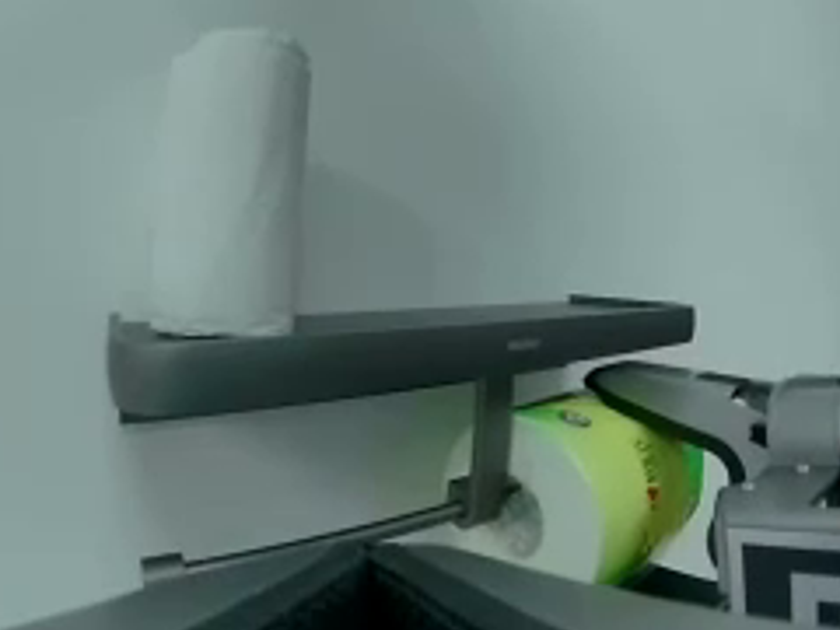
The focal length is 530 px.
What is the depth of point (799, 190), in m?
0.506
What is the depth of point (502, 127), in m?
0.307
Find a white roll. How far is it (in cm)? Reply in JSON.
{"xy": [232, 152], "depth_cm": 17.0}
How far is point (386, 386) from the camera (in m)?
0.172
